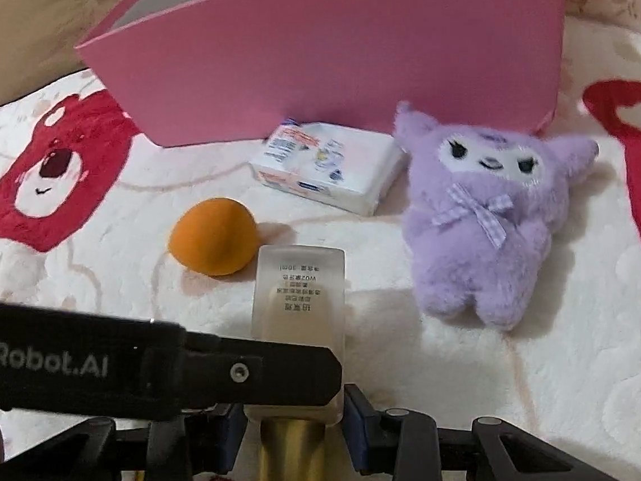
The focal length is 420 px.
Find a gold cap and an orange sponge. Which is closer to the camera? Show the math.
Gold cap: pixel (291, 465), depth ≈ 11.7 cm
Orange sponge: pixel (212, 237), depth ≈ 19.5 cm
Compare the depths: 11.7 < 19.5
Closer: gold cap
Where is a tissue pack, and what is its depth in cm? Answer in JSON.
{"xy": [328, 166], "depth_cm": 20.8}
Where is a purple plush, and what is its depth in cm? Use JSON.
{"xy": [483, 214], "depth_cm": 14.6}
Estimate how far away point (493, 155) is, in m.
0.157
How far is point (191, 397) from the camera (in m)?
0.084
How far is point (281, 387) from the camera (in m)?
0.102
